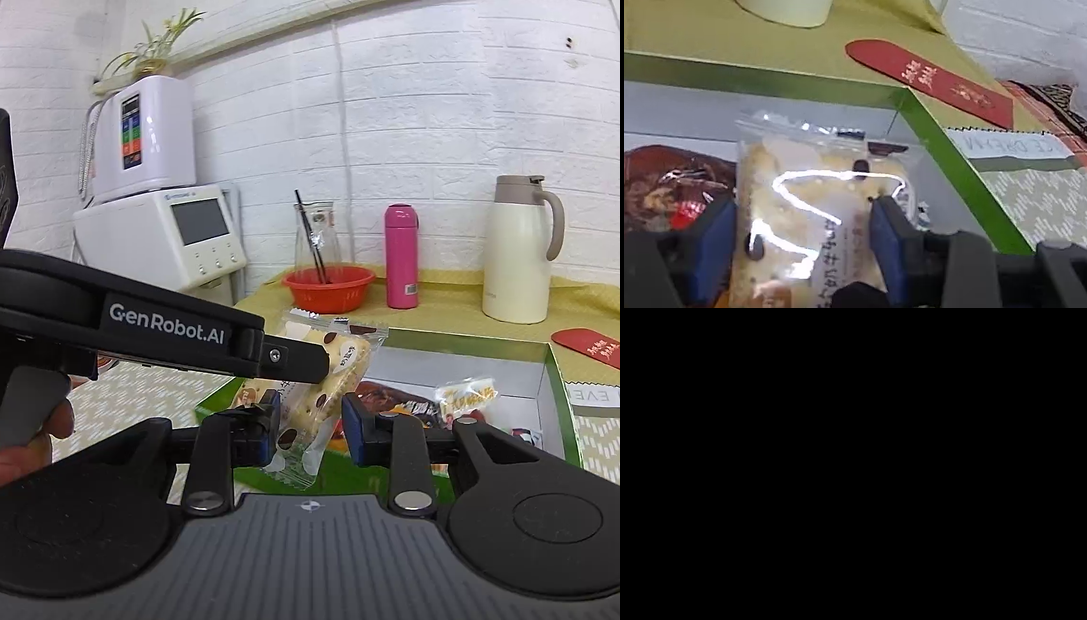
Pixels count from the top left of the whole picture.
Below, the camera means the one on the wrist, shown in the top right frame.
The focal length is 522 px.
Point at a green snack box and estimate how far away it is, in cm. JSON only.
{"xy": [737, 71], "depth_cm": 37.0}
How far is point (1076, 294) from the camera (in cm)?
7.4
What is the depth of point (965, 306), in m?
0.073
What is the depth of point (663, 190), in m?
0.302
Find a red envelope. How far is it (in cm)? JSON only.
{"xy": [930, 82], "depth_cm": 63.7}
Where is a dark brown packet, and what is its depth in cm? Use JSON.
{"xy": [661, 183], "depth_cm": 30.8}
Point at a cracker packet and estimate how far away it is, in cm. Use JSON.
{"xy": [818, 211], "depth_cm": 15.3}
